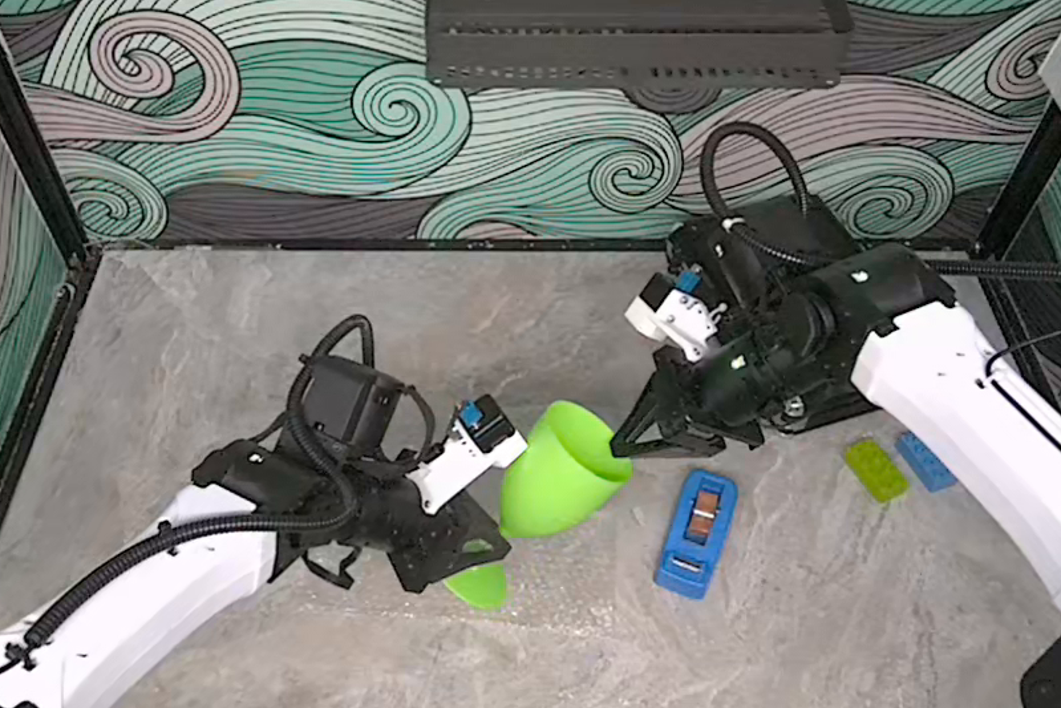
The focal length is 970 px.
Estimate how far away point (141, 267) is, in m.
1.225
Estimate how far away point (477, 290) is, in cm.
120.2
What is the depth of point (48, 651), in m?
0.462
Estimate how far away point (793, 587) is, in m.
0.942
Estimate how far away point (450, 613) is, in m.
0.919
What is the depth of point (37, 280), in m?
1.192
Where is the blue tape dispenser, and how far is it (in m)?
(699, 526), 0.939 m
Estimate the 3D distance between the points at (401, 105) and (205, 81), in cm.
22.5
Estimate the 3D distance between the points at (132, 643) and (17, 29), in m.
0.811
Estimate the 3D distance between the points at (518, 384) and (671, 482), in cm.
21.3
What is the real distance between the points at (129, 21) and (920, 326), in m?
0.870
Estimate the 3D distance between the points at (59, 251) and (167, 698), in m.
0.633
